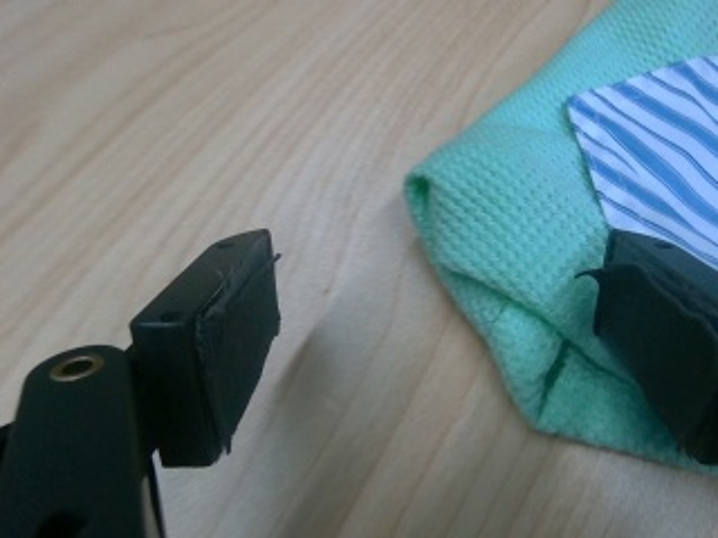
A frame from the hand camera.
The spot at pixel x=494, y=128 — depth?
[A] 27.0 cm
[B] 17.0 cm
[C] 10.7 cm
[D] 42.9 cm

C

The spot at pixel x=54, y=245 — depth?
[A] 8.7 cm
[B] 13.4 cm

B

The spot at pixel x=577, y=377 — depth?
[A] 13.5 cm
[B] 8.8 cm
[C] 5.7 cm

B

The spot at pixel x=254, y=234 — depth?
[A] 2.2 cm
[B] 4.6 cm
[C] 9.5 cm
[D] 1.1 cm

C

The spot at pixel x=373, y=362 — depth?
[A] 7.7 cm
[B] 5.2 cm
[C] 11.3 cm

C

